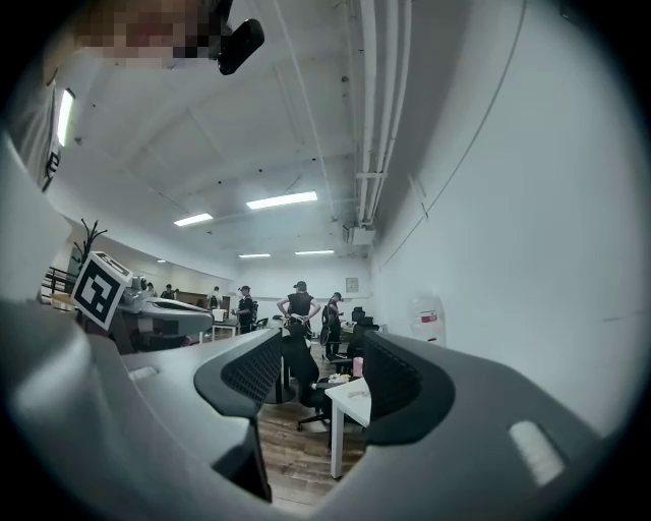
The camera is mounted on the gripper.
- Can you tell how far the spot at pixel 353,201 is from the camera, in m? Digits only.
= 3.30
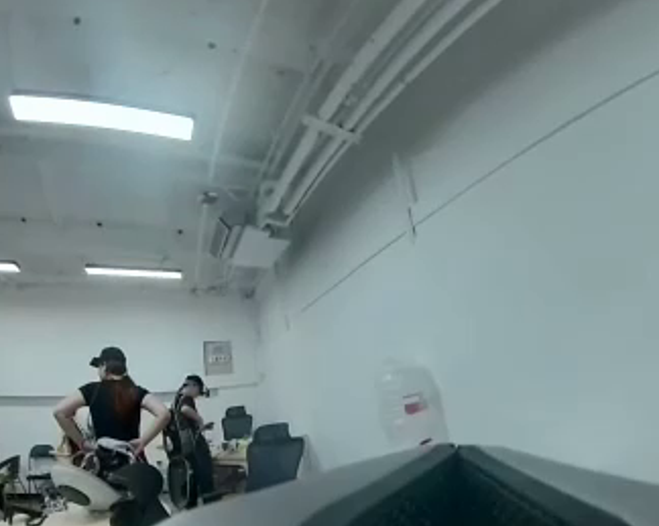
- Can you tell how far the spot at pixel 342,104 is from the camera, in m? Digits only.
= 1.79
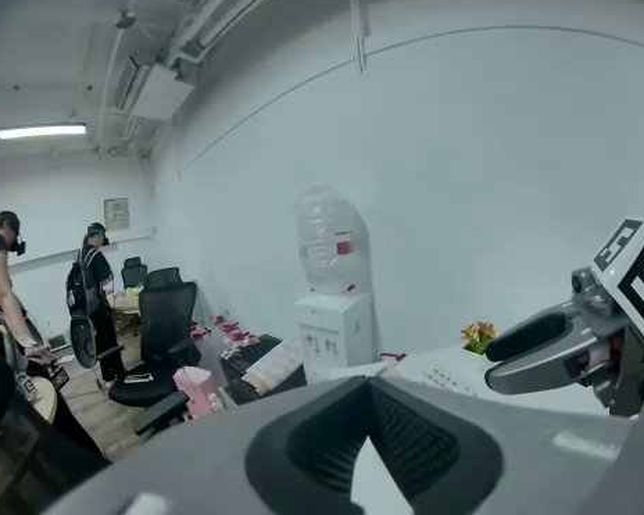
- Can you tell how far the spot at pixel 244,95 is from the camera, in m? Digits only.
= 1.52
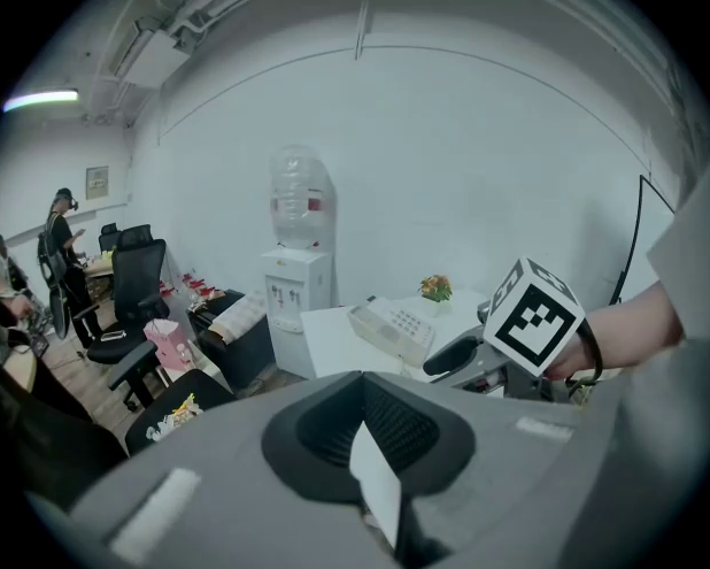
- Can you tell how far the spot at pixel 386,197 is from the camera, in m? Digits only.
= 0.84
